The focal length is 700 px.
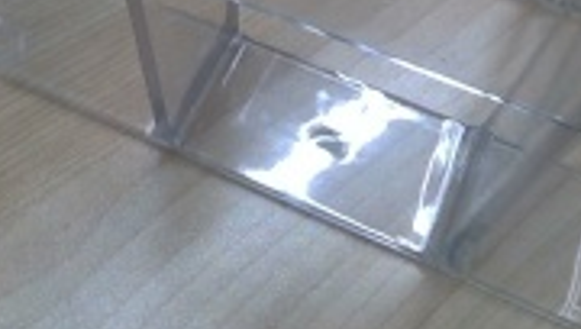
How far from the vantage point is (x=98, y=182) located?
18.9 cm

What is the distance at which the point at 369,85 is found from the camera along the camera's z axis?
0.680 feet

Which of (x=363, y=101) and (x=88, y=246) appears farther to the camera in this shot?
(x=363, y=101)

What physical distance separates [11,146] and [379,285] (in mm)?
107

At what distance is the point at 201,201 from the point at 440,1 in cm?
9.8

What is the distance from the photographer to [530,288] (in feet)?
0.609

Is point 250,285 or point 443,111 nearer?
point 250,285

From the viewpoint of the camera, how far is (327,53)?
21.1cm

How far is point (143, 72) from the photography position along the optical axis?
0.666 ft

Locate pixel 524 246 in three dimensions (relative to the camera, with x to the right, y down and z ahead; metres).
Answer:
(0.060, 0.021, 0.190)

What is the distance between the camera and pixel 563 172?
20.0cm

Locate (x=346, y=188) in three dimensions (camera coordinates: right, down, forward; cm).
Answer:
(1.5, 0.6, 19.3)

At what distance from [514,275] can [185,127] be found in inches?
3.76

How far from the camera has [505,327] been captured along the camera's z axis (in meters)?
0.181

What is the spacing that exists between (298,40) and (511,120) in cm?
6.6

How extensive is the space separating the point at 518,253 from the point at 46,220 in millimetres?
124

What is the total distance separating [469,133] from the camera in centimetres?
20.3

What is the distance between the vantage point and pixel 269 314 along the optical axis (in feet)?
0.584

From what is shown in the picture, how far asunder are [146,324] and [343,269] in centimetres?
5.2

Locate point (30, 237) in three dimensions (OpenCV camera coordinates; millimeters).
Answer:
(-69, 19, 181)
